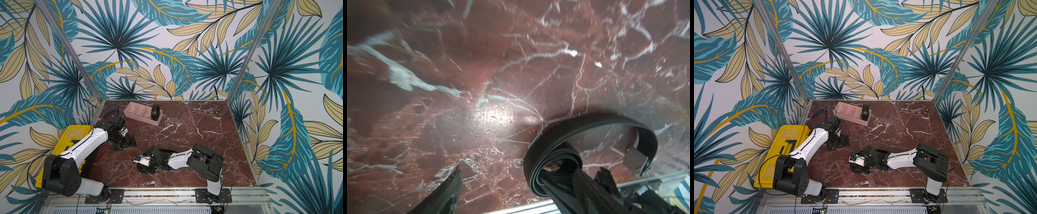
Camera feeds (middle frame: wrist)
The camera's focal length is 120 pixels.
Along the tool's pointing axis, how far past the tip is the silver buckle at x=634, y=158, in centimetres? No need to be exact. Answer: 14 centimetres
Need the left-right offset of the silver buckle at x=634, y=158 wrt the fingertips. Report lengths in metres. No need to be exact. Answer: 0.28 metres right
